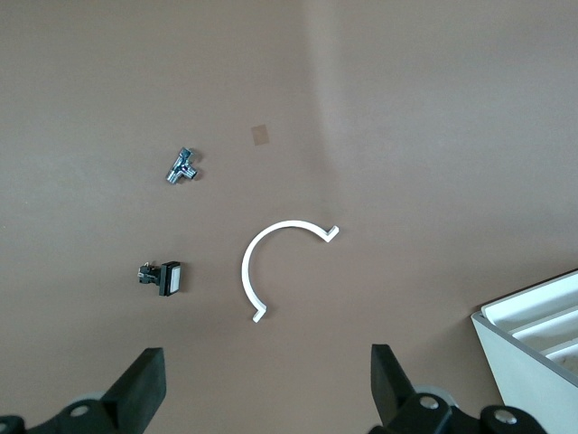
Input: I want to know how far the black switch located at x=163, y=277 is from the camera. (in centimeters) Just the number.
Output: 54
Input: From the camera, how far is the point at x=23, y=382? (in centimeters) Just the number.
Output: 58
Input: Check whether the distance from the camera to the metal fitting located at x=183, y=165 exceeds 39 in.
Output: No.
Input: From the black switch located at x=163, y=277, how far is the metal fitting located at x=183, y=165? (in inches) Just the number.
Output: 7
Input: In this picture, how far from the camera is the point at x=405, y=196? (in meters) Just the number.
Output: 0.56
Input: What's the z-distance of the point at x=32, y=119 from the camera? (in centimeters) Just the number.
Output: 55
